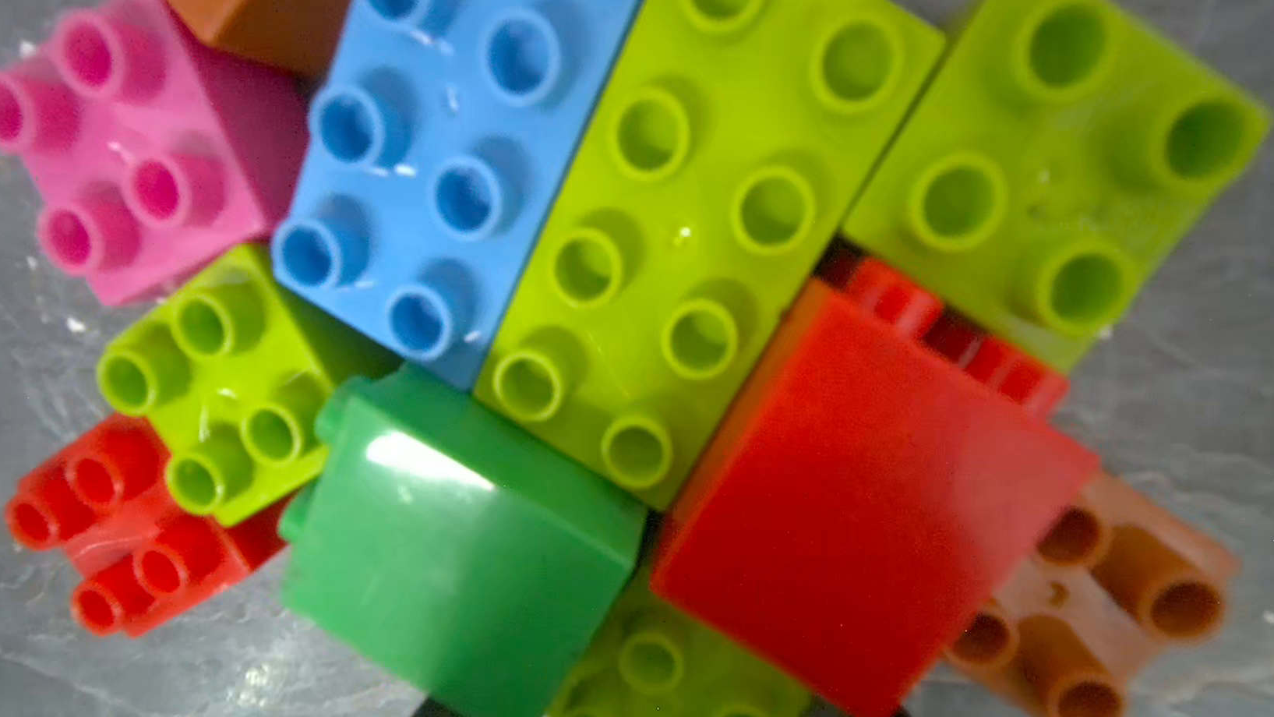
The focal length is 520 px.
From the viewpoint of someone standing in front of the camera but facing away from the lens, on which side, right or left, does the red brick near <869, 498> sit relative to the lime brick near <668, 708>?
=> Right.
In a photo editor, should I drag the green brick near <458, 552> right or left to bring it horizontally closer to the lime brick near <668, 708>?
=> Right.
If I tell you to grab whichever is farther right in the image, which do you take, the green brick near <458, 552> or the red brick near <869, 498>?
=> The red brick.
